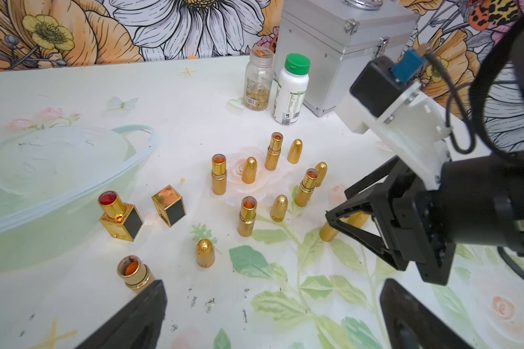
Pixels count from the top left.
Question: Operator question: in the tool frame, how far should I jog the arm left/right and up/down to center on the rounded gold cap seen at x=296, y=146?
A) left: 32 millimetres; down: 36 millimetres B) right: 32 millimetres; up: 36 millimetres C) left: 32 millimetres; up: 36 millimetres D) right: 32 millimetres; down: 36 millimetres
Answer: D)

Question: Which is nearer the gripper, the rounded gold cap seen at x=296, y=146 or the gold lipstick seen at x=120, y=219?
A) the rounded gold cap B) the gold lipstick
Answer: B)

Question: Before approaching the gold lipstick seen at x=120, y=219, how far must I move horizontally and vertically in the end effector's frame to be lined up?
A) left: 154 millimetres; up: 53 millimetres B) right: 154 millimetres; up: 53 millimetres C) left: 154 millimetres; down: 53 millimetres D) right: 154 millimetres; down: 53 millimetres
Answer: C)

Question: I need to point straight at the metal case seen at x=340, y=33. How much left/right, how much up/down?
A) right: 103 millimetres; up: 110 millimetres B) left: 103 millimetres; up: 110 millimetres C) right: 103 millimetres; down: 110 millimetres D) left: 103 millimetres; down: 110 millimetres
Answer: A)

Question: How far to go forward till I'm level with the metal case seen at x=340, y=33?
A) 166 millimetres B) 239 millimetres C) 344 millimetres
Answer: C)

